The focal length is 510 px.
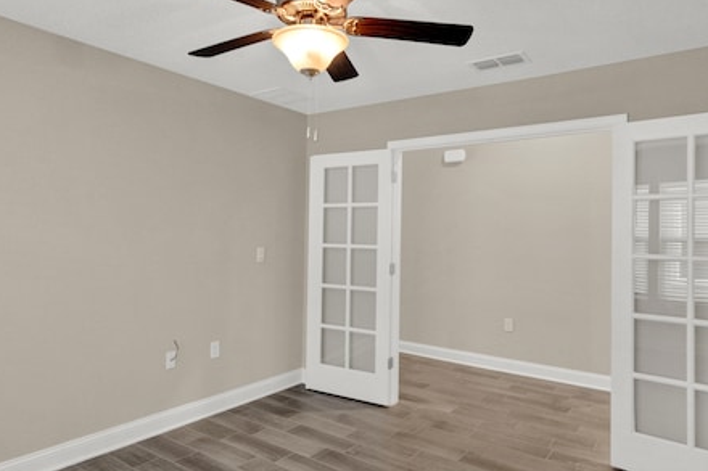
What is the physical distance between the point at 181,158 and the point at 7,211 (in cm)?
120

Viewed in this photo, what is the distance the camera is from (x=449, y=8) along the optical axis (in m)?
2.56

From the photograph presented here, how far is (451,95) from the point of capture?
13.0ft

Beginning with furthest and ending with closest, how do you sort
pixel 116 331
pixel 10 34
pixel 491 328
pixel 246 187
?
pixel 491 328 → pixel 246 187 → pixel 116 331 → pixel 10 34

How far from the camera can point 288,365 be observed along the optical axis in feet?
15.2

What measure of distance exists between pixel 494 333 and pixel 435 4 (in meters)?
3.68

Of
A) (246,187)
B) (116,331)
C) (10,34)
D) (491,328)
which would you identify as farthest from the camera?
(491,328)

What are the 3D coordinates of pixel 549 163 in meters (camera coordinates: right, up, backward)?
(1.91, 0.71, -5.02)

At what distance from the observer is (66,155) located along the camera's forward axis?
301 cm

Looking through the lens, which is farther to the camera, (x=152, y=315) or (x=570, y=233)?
(x=570, y=233)

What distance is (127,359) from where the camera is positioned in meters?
3.37

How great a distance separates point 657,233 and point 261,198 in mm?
2895

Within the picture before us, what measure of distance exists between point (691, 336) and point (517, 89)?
6.29 ft

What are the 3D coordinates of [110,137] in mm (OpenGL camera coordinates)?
(-1578, 637, -3223)

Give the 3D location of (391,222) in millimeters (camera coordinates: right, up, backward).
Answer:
(307, 109, -4177)

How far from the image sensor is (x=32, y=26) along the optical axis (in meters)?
2.81

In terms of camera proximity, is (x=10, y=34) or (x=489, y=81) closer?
(x=10, y=34)

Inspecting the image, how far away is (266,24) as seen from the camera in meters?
2.75

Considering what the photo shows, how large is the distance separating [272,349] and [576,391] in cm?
274

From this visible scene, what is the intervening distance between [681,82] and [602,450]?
2.37 meters

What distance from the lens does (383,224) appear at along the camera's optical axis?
13.7 ft

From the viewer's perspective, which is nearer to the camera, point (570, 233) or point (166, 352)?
point (166, 352)

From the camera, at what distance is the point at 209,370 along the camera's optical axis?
391 cm
